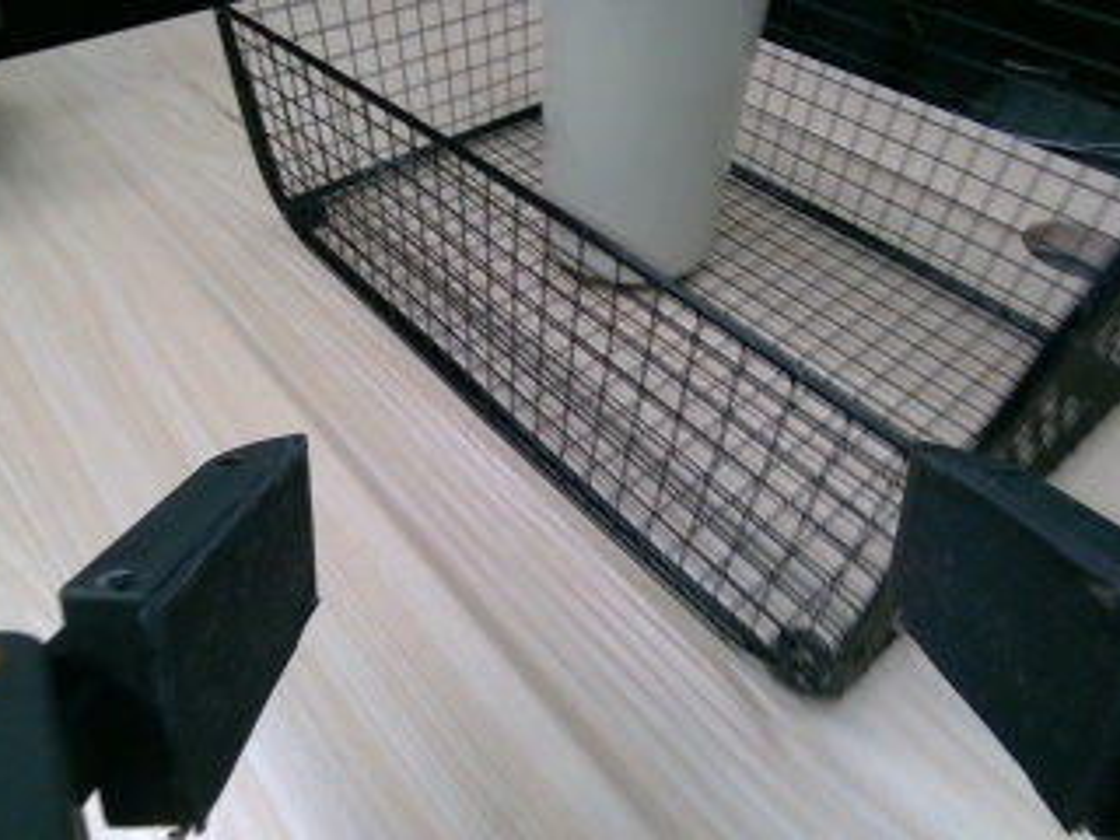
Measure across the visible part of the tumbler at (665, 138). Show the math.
Real size ≈ 7.4 cm
Opposite edges: (544, 138), (733, 138)
Size in the image = 733 - 544 = 189 px
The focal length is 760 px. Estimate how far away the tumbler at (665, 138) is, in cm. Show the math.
Depth = focal length · real size / size in the image = 760 · 7.4 / 189 = 29.8 cm
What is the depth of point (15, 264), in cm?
35.1
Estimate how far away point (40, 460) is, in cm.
27.3
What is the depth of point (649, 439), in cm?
28.0
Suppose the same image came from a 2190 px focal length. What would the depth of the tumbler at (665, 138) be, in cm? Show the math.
Depth = focal length · real size / size in the image = 2190 · 7.4 / 189 = 85.7 cm
